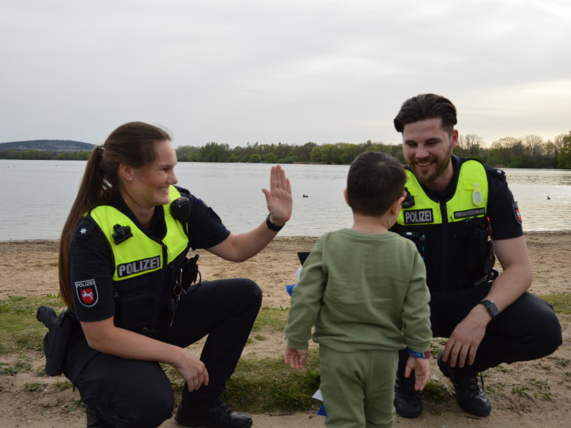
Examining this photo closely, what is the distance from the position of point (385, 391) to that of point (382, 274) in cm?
55

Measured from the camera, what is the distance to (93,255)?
2.37 m

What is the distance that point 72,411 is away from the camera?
117 inches

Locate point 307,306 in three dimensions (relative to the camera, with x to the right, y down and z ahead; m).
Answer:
(0.10, 0.42, 2.12)

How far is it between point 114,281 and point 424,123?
2.14 metres

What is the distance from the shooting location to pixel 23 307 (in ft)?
15.7

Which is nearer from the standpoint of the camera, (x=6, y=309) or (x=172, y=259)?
(x=172, y=259)

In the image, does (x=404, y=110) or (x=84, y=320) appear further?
(x=404, y=110)

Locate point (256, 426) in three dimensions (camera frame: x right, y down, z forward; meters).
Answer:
(-0.18, 1.31, 2.87)

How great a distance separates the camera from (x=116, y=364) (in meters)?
2.41

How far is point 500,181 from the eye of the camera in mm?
3131

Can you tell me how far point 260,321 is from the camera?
14.8 feet

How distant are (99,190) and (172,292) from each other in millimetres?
741

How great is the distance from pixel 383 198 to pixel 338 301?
51 cm

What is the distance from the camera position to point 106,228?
8.01 feet

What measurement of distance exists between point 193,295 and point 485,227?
1988 millimetres

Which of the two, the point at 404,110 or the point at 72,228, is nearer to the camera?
the point at 72,228

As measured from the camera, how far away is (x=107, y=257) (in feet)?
7.99

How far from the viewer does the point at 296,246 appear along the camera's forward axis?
469 inches

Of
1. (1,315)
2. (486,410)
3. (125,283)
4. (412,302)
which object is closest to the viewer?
(412,302)

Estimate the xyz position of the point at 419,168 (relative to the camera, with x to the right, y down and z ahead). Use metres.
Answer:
(0.90, -0.31, 3.13)

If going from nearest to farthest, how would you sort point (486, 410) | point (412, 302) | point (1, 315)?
point (412, 302) → point (486, 410) → point (1, 315)

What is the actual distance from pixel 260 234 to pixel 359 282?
1.10 m
